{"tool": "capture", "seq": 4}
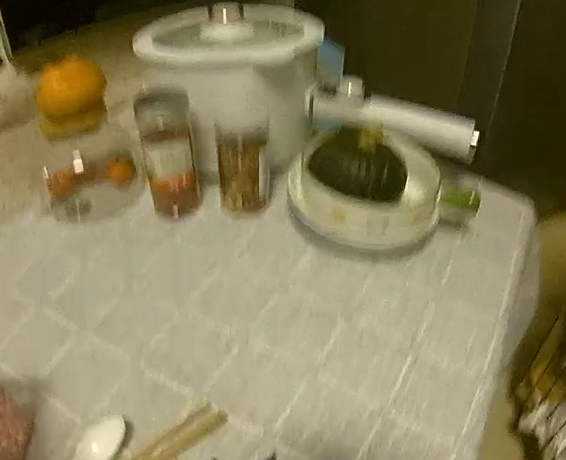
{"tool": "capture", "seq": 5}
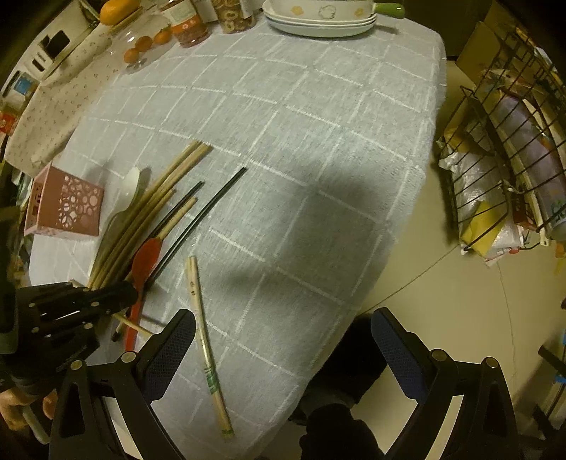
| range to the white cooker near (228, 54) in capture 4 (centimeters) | 47.8 |
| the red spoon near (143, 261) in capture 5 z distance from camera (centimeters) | 18.1 |
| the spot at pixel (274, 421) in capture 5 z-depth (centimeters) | 16.1 |
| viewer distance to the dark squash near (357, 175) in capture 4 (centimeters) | 45.3 |
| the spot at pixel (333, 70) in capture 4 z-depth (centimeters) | 67.0 |
